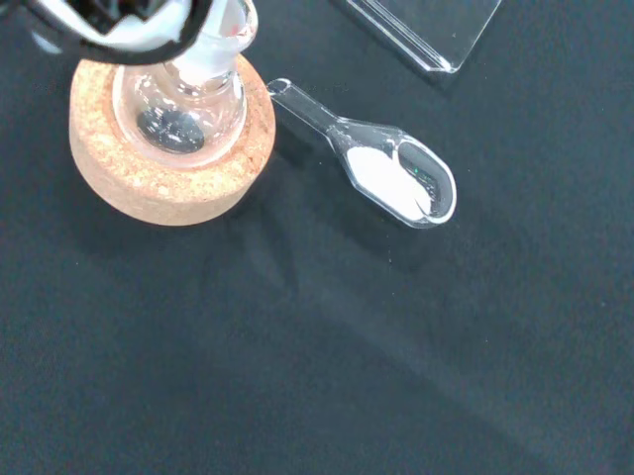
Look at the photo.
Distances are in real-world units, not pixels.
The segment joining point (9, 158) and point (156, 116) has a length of 6 cm.
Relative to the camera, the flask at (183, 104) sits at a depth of 23 cm.
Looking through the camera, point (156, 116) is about 23 cm away.
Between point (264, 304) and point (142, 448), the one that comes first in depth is point (142, 448).
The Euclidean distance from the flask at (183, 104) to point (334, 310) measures 11 cm.
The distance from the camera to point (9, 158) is 23 cm.
